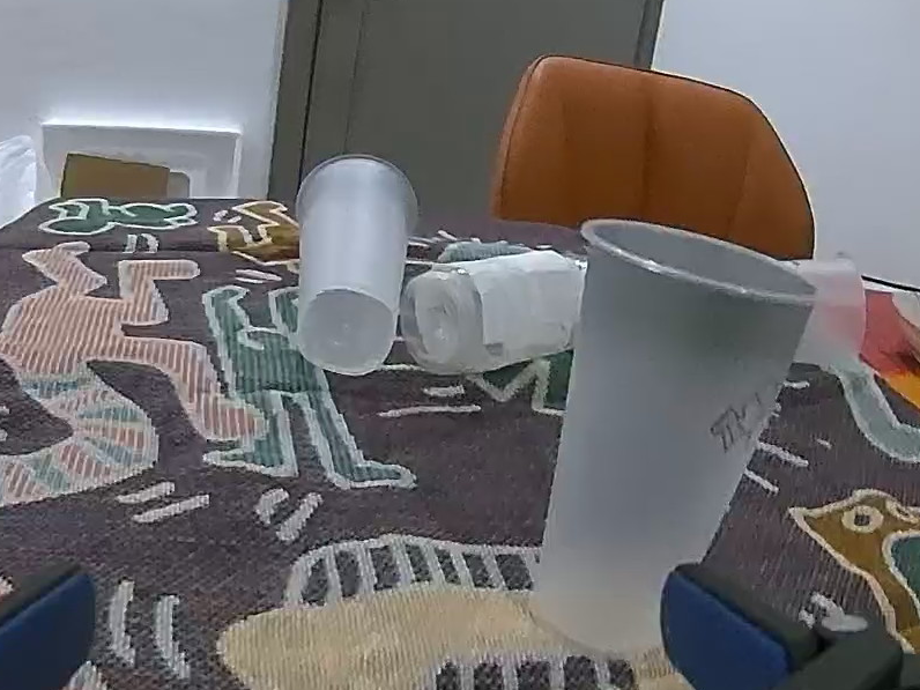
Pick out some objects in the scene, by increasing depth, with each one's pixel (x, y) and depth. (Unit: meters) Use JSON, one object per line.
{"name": "frosted plastic cup", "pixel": [687, 343], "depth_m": 0.237}
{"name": "clear plastic bottle", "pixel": [484, 314], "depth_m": 0.435}
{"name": "frosted plastic cup", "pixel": [357, 215], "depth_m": 0.509}
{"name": "brown leather chair", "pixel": [581, 140], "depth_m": 0.983}
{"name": "cardboard box", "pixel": [83, 173], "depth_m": 1.752}

